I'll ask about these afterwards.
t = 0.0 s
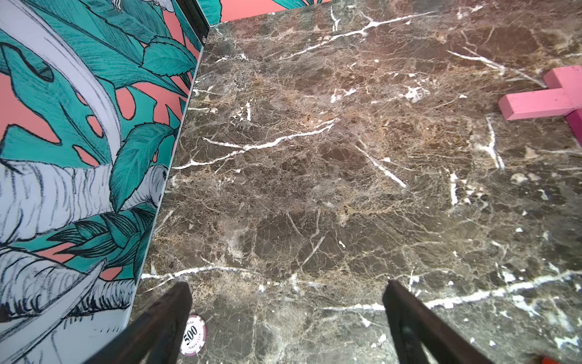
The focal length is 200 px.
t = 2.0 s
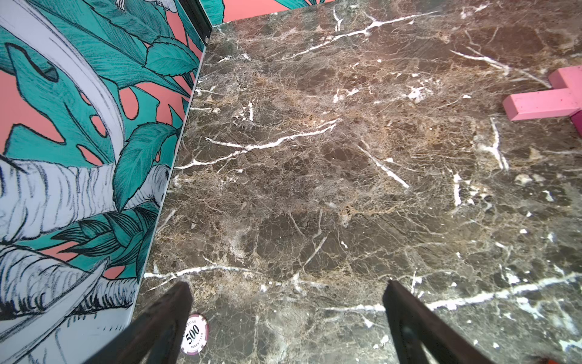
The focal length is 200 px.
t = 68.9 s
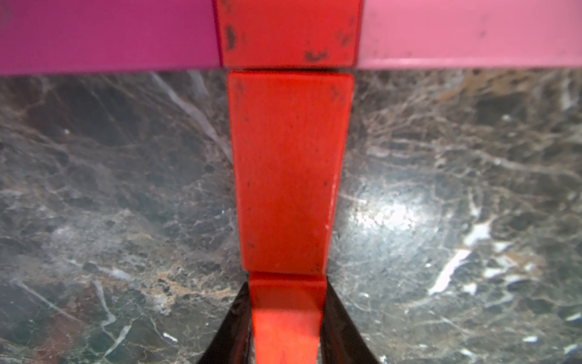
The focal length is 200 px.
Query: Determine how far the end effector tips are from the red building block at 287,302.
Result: About 18 mm.
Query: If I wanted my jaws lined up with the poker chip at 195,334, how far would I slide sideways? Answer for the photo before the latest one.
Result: 114 mm to the left.
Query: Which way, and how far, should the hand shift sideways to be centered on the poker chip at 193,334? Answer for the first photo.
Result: 115 mm to the left.
